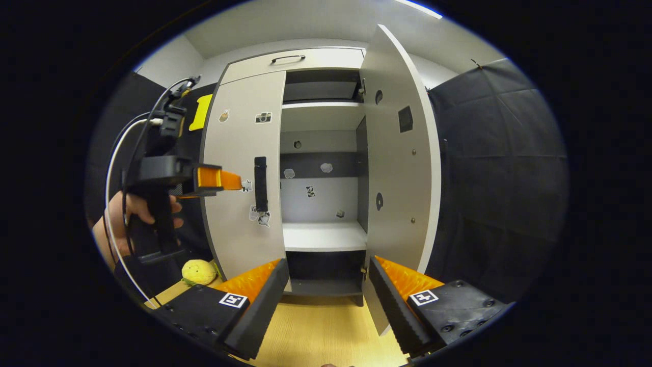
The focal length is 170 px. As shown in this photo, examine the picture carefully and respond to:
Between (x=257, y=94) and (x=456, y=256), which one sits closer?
(x=257, y=94)

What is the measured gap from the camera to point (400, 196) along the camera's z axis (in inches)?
8.81

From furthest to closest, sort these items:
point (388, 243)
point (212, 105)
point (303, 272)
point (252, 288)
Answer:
point (303, 272), point (212, 105), point (388, 243), point (252, 288)

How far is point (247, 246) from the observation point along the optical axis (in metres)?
0.390

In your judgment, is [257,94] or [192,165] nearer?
[192,165]

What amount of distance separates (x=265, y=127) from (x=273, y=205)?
228 mm

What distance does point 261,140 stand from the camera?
377mm

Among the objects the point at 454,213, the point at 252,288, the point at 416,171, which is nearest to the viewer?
the point at 252,288

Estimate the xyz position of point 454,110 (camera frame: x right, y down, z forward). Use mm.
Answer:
(808, -550, 683)

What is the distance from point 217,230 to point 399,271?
1.562 feet

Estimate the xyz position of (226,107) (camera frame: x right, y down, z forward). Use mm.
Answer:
(-308, -278, 375)

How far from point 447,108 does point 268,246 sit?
4.118 ft

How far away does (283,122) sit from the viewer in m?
0.526

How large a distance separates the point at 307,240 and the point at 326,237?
0.061 metres

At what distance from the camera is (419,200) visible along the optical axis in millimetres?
170

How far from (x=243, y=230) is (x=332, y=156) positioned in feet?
1.499

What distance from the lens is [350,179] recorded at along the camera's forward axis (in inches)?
25.90

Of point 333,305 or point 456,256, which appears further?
point 456,256

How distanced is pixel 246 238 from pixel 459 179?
42.37 inches

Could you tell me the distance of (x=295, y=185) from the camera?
2.167 ft

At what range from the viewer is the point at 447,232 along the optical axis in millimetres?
772

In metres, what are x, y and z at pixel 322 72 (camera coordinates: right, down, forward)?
(-0.014, -0.429, 0.412)

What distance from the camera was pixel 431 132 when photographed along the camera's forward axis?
0.464 feet
